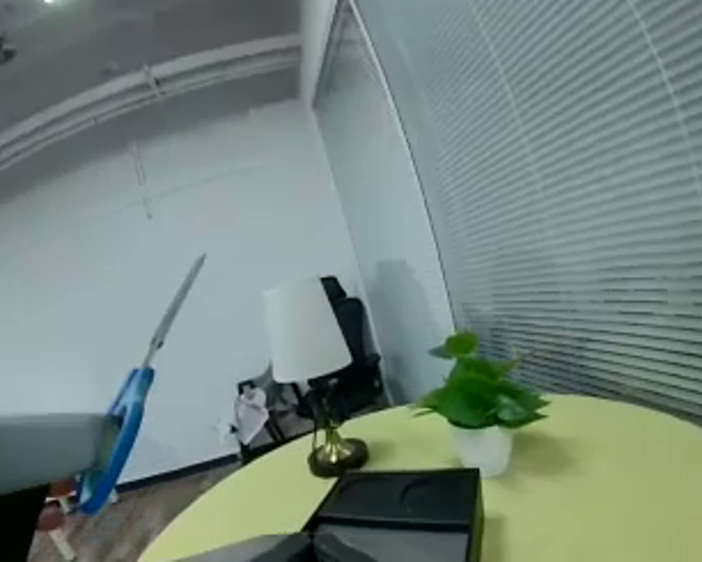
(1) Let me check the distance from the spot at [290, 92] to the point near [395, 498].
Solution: 2.96m.
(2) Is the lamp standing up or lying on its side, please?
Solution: The lamp is standing upright on its base.
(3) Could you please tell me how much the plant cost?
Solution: Sorry, the photo can't show that.
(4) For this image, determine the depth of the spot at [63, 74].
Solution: 2.10m.
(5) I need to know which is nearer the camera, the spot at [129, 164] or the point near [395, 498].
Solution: The point near [395, 498].
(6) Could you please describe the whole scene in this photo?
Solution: The photo shows a room, seen at a tilt, with a rounded yellow-green table holding a lamp, a potted plant and a black box-like object. A grey gripper on the left holds a blue-handled tool with a pointed metal blade. Behind the table are a pale wall, a black chair and a large window or glass panel with blinds.
